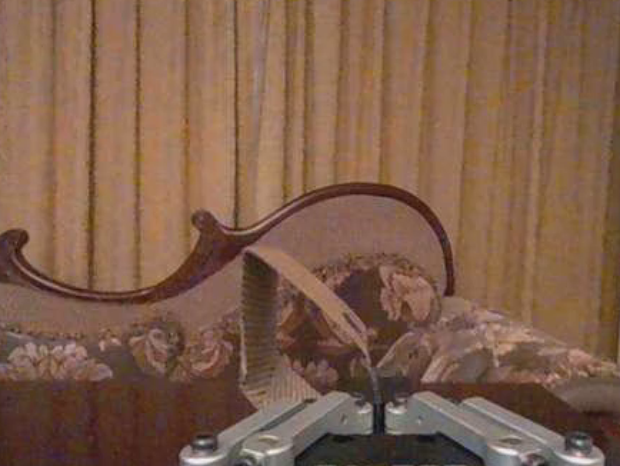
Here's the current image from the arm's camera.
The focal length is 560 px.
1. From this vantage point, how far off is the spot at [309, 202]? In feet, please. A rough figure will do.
6 feet.
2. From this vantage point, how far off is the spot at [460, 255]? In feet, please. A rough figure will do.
8 feet.
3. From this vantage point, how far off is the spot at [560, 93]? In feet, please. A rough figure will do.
8 feet.
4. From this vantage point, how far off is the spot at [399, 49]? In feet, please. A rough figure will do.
8 feet.
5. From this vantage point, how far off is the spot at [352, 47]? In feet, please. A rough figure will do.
8 feet.
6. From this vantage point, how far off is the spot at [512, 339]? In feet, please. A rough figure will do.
4 feet.
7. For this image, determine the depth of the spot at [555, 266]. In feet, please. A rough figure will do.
8 feet.
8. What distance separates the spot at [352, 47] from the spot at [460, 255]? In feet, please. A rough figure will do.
3 feet.
